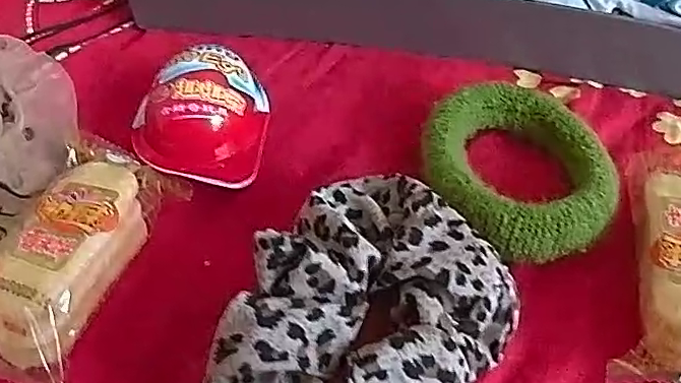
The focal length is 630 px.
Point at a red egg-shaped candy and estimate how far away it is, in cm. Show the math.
Location: (204, 114)
Edge pixels: (144, 98), (267, 128)
Apparent span = sqrt((267 - 144)^2 + (128 - 98)^2) = 127 px
True span ≈ 5.0 cm
Depth = focal length * true span / apparent span = 630 * 5.0 / 127 = 24.8 cm
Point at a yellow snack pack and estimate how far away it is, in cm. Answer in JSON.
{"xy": [66, 256], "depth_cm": 19.6}
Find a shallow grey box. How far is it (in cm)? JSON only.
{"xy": [418, 22], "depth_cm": 28.2}
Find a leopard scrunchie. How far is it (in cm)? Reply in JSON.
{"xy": [360, 347], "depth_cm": 17.4}
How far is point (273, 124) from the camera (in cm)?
26.5
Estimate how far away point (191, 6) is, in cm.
30.4
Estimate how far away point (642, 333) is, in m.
0.172
